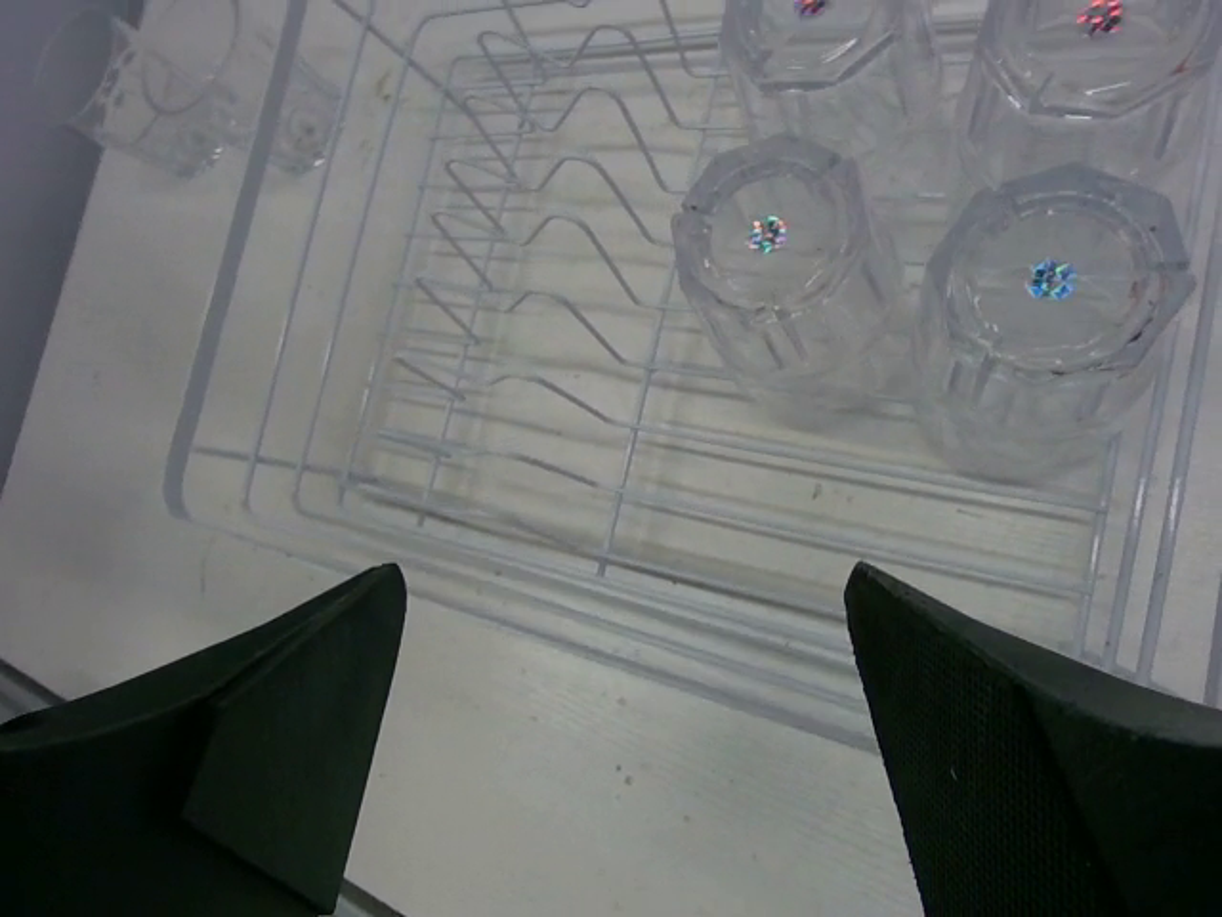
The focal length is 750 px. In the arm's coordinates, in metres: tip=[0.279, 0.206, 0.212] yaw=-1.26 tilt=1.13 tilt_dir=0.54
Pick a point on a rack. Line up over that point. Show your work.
Rack: pixel (478, 392)
Spot straight below the gripper: (823, 594)
Error right in the picture ≈ -0.182 m
Error up in the picture ≈ 0.113 m
Picture right, in the arm's axes = (cos(yaw), sin(yaw)) = (cos(-1.26), sin(-1.26)) = (0.306, -0.952)
Picture up, in the arm's axes = (-sin(yaw), cos(yaw)) = (0.952, 0.306)
Move = error right · picture right + error up · picture up = -0.182 · (0.306, -0.952) + 0.113 · (0.952, 0.306) = (0.052, 0.208) m
New position = tip + move = (0.279, 0.206) + (0.052, 0.208) = (0.331, 0.414) m
Distance to move = √(0.052² + 0.208²) = 0.214 m
Lined up before the move (within 0.02 m)? 0.214 ≥ 0.02, so no
